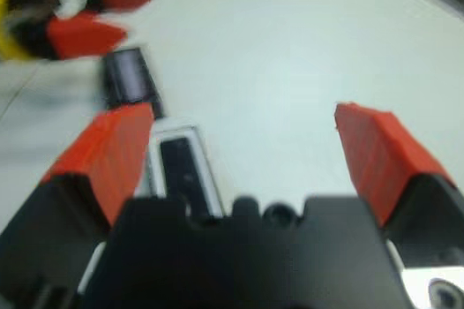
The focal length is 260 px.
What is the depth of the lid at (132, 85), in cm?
25.0
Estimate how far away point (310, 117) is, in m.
0.301
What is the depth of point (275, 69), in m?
0.355
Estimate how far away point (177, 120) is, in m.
0.258
